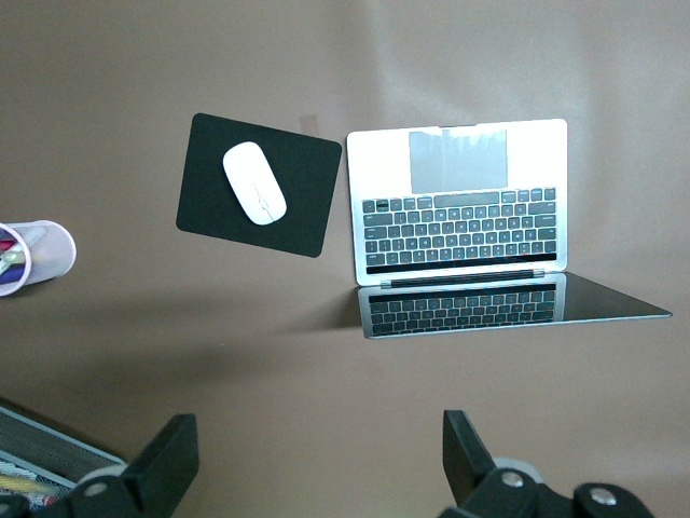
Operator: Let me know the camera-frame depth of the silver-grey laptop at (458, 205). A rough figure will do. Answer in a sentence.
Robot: In camera coordinates, the silver-grey laptop at (458, 205) has a depth of 58 centimetres.
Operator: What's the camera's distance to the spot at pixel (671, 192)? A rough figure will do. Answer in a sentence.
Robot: Seen from the camera, the spot at pixel (671, 192) lies at a depth of 59 centimetres.
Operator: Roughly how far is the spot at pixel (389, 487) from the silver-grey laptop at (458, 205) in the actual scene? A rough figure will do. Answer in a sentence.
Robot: Between the spot at pixel (389, 487) and the silver-grey laptop at (458, 205), the distance is 44 centimetres.
